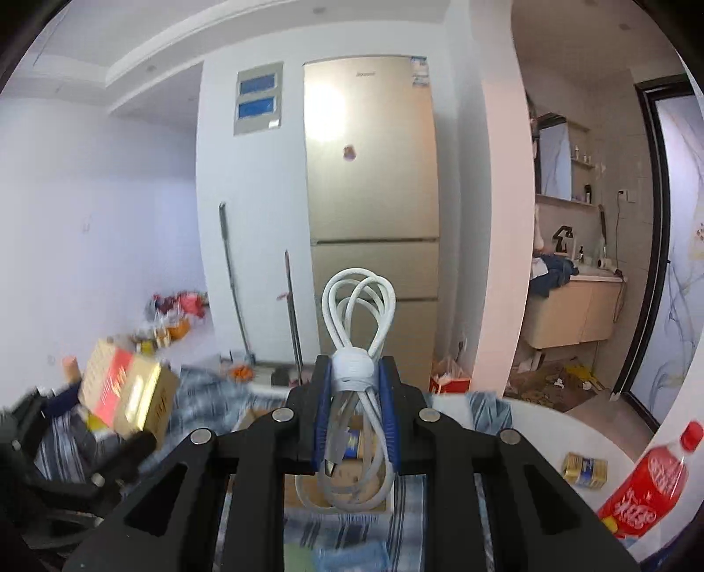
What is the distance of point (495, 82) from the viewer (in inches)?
32.91

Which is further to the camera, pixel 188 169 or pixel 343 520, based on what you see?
pixel 188 169

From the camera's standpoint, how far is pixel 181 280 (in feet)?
9.867

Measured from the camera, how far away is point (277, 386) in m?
1.701

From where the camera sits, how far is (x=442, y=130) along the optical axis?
1344mm

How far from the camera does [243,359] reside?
75.79 inches

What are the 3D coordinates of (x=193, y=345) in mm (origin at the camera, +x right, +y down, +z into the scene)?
(-1495, 491, 2228)

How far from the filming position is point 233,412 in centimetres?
45.9

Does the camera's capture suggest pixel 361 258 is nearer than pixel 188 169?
Yes

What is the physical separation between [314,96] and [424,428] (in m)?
1.198

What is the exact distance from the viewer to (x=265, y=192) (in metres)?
1.542

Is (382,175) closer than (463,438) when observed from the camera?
No

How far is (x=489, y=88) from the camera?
85.4cm

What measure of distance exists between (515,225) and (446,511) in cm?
129.5

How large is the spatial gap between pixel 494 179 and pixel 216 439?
1275 mm

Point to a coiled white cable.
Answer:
(357, 335)

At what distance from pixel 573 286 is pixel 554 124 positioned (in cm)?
119.7

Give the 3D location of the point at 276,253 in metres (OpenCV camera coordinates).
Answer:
(-0.466, -0.257, 1.654)
